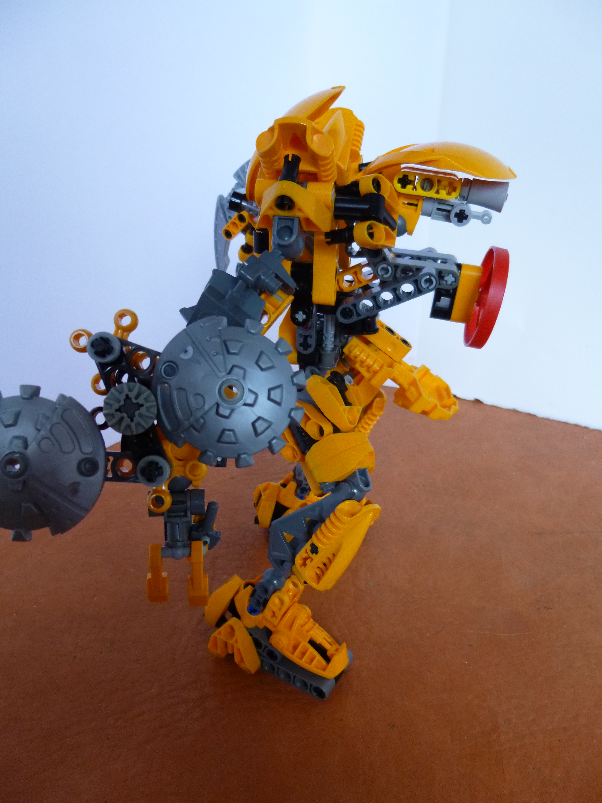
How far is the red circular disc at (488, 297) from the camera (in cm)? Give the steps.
Edge pixels: (501, 248), (474, 347)
True span ≈ 4.1 cm
Span in pixels = √((501 − 474)² + (347 − 248)²) = 103 px
Focal length ≈ 580 px
Distance = focal length × true span ÷ span in pixels = 580 × 4.1 ÷ 103 = 23.1 cm
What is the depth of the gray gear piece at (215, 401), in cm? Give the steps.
Edge pixels: (215, 315), (215, 465)
True span ≈ 3.7 cm
Span in pixels = 465 − 315 = 150 px
Distance = focal length × true span ÷ span in pixels = 580 × 3.7 ÷ 150 = 14.3 cm
